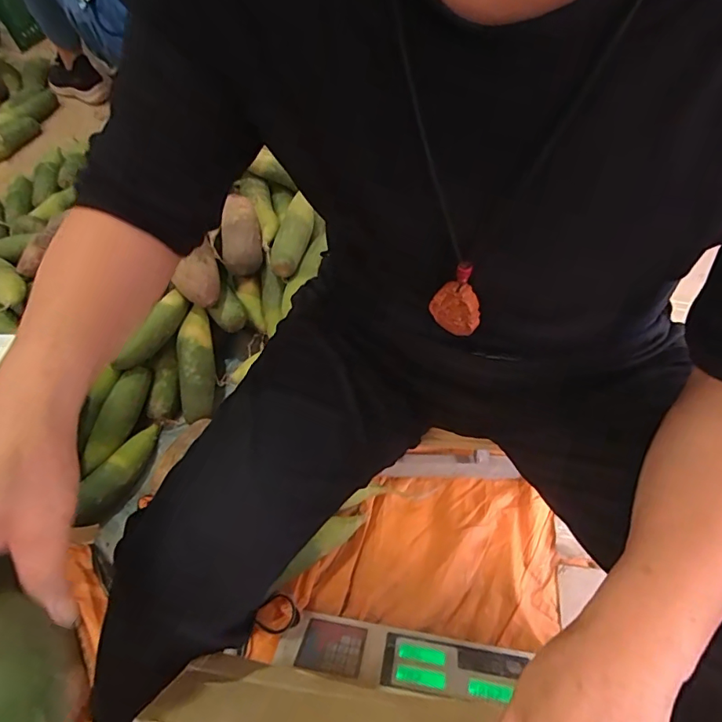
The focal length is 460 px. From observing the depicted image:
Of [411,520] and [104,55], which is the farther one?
[104,55]

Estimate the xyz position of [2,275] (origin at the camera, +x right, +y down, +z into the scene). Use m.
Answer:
(-0.599, -0.142, 0.766)

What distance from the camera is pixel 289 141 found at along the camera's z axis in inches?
10.66

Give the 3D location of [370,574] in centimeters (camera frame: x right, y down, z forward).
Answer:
(1.3, 30.3, 65.1)

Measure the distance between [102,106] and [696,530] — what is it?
66.44 inches

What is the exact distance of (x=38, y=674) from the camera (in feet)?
0.59

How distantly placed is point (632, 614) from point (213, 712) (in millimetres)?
271

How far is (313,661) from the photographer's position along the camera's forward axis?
0.56m

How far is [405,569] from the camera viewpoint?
65.2 cm

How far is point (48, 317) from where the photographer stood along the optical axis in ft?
0.93

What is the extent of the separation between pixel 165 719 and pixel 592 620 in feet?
0.90

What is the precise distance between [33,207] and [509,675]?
1.30m

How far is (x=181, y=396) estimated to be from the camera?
0.76 meters

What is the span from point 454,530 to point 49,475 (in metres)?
0.56

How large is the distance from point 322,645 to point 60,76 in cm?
169.3

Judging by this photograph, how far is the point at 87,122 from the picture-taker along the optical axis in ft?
4.32

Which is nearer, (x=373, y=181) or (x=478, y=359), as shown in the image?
(x=373, y=181)

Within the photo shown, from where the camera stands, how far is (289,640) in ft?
1.91

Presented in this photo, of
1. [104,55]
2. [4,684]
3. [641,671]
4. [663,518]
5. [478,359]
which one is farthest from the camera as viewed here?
[104,55]

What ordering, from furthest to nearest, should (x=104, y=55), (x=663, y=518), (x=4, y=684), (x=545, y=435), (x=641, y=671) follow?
(x=104, y=55) > (x=545, y=435) > (x=663, y=518) > (x=641, y=671) > (x=4, y=684)

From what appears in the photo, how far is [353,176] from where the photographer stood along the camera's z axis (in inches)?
10.93

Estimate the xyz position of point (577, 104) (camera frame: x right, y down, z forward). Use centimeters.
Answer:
(8.6, -10.2, 18.2)

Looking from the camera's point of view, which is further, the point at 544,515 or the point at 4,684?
the point at 544,515
